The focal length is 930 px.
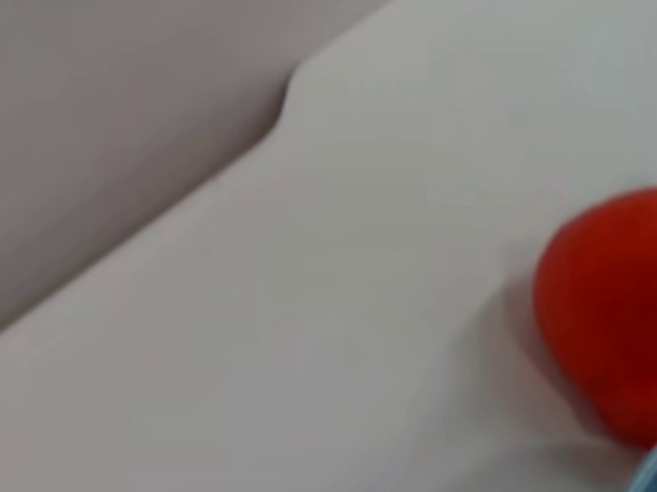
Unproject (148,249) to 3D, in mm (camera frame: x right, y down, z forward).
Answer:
(-69, 1, 358)

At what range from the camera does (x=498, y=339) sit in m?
0.336

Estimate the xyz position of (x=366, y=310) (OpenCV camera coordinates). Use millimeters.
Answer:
(14, 24, 343)

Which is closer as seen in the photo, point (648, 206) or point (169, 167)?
point (648, 206)

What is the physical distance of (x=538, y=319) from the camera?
1.088 ft

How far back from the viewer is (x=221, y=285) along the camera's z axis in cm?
34.7

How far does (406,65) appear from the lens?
17.10 inches

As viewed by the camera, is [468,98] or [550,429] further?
[468,98]

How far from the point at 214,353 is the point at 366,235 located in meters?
0.079

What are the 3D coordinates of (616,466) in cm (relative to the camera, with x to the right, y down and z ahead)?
(9.3, 7.2, 30.6)

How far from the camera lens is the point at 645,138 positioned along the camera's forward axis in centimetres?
40.6

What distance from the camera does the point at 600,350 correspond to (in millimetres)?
298

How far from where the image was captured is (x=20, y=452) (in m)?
0.302

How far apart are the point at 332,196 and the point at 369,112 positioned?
5.4cm

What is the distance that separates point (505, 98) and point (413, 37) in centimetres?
5.8

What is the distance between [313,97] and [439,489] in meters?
0.193

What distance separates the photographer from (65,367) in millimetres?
323

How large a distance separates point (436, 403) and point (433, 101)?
15.5 cm

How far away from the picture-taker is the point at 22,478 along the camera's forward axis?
0.296 metres

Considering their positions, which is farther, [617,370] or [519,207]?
[519,207]

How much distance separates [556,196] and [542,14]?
12.3 cm
